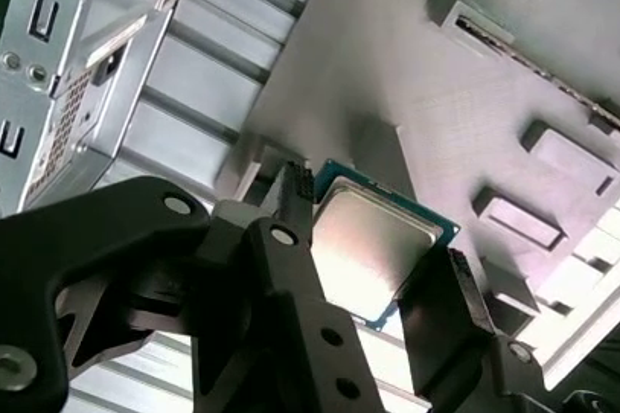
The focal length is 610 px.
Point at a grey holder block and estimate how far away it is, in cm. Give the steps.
Position in the image: (543, 142)
Edge pixels: (526, 131), (612, 186)
Size in the image = sqrt((612 - 526)^2 + (186 - 131)^2) = 102 px
True size ≈ 6.1 cm
Depth = focal length * true size / size in the image = 610 * 6.1 / 102 = 36.5 cm
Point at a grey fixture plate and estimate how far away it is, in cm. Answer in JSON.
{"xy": [366, 58], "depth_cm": 32.3}
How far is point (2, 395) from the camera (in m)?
0.064
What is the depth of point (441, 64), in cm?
32.5
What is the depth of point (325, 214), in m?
0.143
